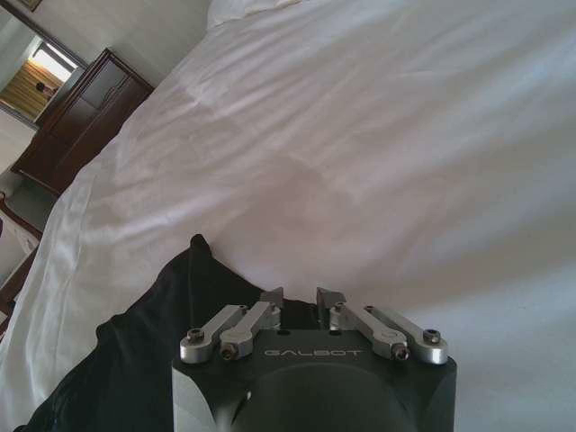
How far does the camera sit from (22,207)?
2538mm

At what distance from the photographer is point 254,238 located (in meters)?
0.309

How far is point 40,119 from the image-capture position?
2.828m

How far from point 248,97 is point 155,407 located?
16.57 inches

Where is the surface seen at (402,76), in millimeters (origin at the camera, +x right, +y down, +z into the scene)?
(97, -116, 285)

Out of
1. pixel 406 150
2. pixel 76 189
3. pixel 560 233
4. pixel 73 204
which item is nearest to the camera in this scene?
pixel 560 233

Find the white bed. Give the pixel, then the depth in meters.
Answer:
(378, 153), 0.253 meters

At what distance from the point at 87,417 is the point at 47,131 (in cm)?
282.4

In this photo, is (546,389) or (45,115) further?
(45,115)

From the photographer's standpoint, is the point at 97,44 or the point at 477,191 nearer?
the point at 477,191

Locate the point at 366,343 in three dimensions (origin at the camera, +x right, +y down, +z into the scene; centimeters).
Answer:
(3.0, 4.6, 12.8)

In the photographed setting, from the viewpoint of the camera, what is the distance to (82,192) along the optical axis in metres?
1.048

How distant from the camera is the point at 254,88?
0.530m

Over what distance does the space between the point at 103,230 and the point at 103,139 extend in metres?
2.364

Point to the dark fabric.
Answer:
(135, 361)

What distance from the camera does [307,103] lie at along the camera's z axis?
0.387 metres

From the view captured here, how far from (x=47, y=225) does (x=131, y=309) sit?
1136 millimetres

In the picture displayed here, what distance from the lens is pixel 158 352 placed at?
291 millimetres

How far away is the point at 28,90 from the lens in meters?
2.730
